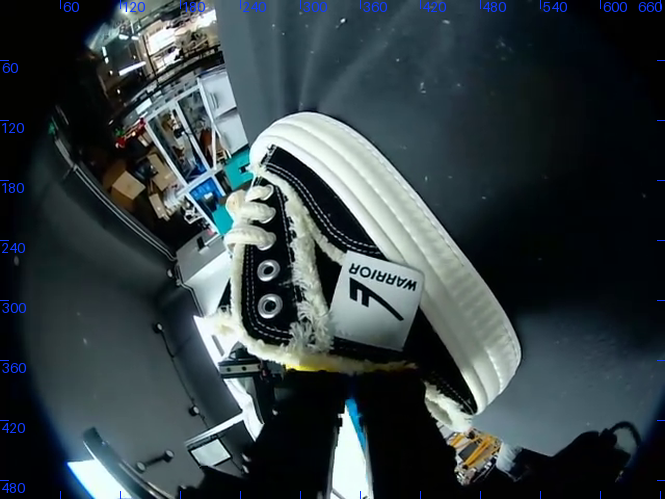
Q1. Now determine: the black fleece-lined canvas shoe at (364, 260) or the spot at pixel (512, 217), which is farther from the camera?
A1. black fleece-lined canvas shoe at (364, 260)

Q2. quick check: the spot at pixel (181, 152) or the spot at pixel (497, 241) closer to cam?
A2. spot at pixel (497, 241)

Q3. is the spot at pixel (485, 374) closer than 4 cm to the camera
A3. no

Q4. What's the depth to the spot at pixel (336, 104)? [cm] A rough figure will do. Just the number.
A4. 10

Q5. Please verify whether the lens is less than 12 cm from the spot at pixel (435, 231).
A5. yes

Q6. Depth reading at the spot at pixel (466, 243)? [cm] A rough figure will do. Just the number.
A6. 9

